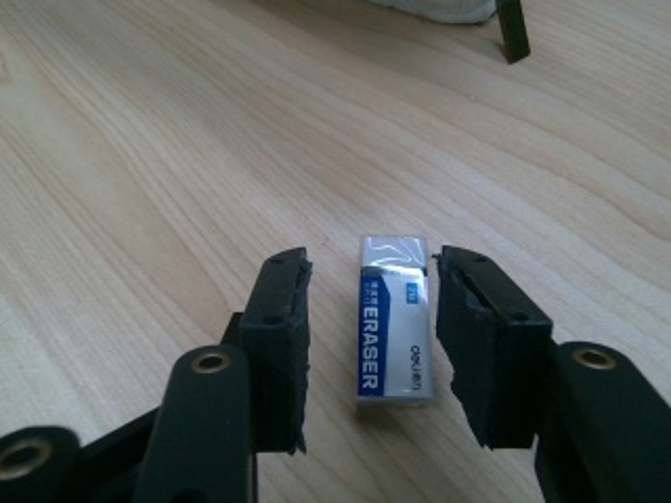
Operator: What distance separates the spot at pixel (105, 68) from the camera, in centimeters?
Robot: about 17.0 centimeters
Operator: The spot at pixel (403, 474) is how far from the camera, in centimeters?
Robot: about 10.7 centimeters
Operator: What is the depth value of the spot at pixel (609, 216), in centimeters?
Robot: about 13.6 centimeters
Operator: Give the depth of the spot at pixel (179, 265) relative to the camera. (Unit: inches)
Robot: about 5.3 inches
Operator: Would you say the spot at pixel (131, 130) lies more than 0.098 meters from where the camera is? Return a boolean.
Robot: true
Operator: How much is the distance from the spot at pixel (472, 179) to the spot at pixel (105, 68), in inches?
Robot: about 5.5 inches
